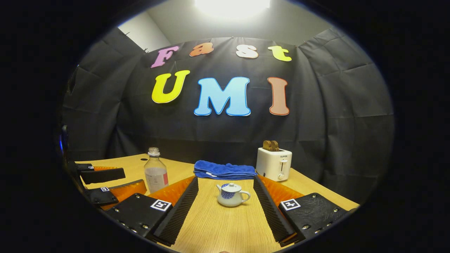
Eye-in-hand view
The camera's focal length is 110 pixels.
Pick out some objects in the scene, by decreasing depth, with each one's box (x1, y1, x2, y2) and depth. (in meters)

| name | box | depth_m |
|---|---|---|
| colorful letter | [189, 43, 214, 57] | 0.762 |
| colorful letter | [236, 45, 258, 58] | 0.741 |
| colorful letter | [268, 46, 292, 61] | 0.708 |
| colorful letter | [151, 46, 179, 68] | 0.683 |
| colorful letter | [194, 77, 251, 116] | 0.663 |
| colorful letter | [268, 77, 290, 115] | 0.657 |
| colorful letter | [152, 70, 190, 103] | 0.657 |
| blue towel | [194, 160, 257, 180] | 0.510 |
| white toaster | [256, 148, 292, 181] | 0.409 |
| white and blue teapot | [216, 183, 251, 207] | 0.263 |
| clear plastic bottle | [144, 147, 168, 193] | 0.204 |

